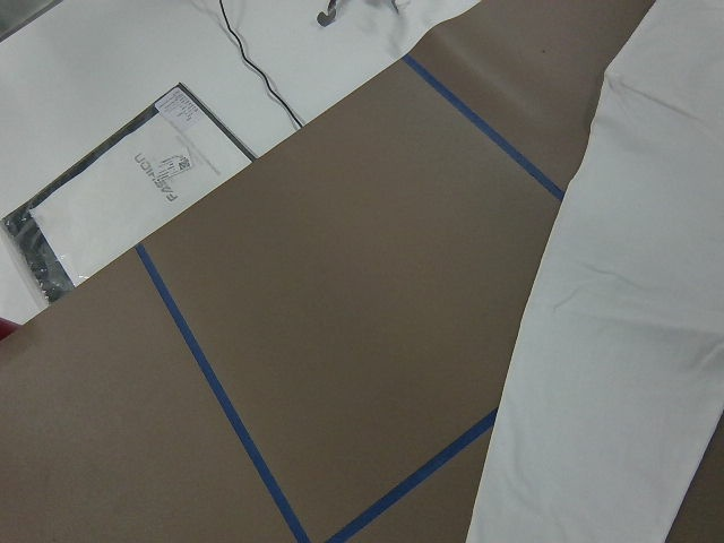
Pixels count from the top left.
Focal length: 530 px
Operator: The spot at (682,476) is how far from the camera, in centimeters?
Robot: ~42.8 centimeters.
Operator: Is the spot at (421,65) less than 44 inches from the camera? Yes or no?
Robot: Yes.
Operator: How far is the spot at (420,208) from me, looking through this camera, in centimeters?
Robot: ~57.1 centimeters.
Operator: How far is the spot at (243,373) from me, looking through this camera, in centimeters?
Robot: ~53.7 centimeters.
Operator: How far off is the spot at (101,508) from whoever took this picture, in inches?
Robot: ~20.2 inches.
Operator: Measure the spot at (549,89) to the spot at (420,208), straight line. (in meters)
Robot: ~0.205 meters.
